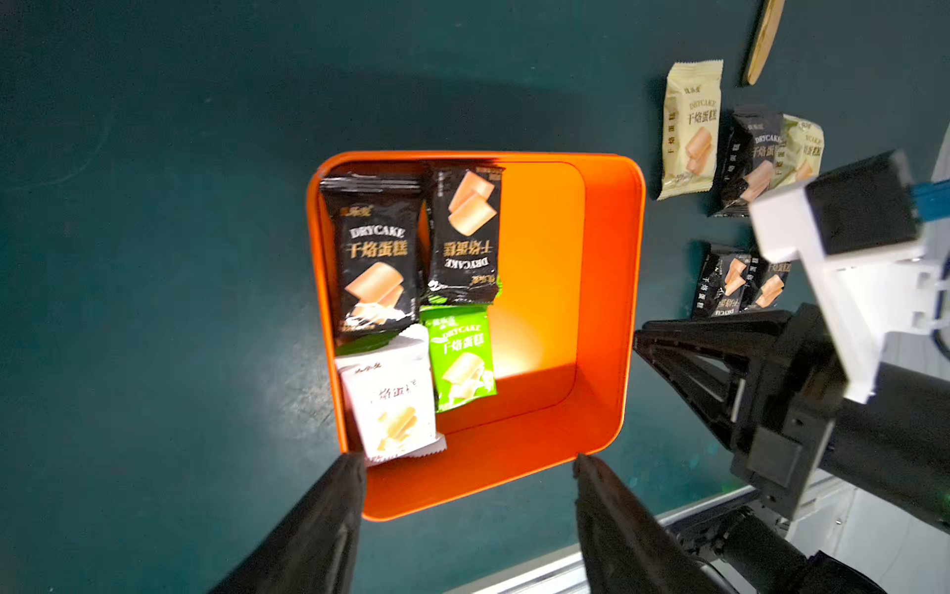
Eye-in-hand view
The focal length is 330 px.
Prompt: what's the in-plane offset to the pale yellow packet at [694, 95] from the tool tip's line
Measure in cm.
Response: Aligning the claw with the pale yellow packet at [694, 95] in the gripper's frame takes 16.1 cm to the right and 9.7 cm up.

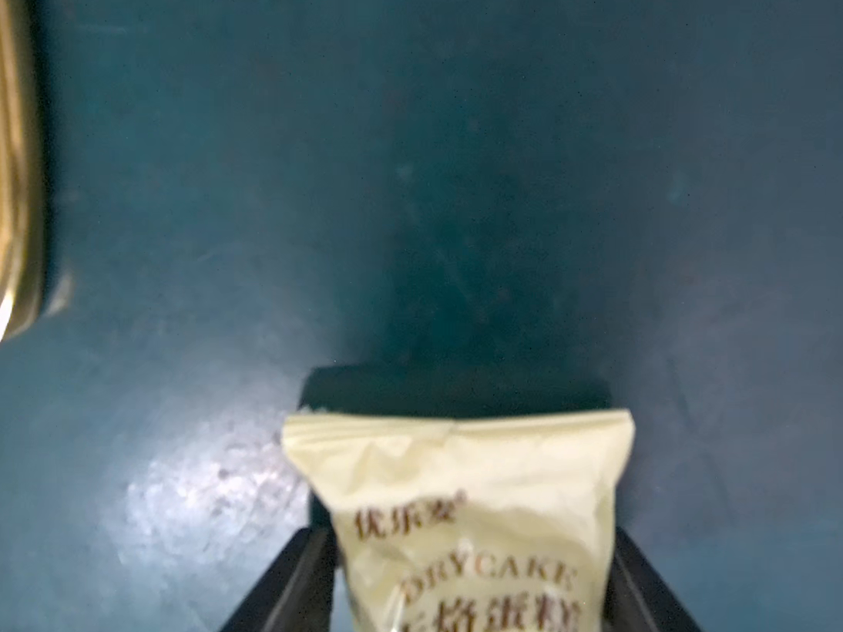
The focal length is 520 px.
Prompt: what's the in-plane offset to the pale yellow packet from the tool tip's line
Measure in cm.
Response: Aligning the claw with the pale yellow packet in the gripper's frame takes 0.1 cm to the right and 2.0 cm up.

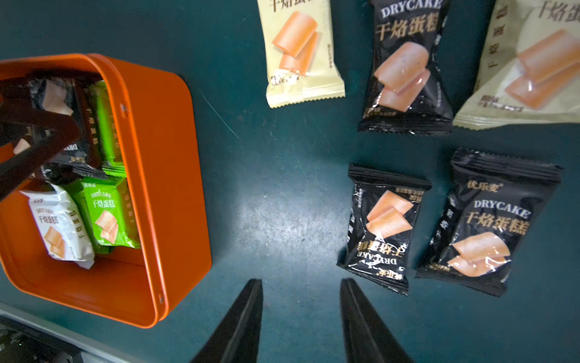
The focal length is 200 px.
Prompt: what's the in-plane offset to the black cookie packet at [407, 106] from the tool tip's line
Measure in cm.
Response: Aligning the claw with the black cookie packet at [407, 106] in the gripper's frame takes 6.2 cm to the right and 7.0 cm up.

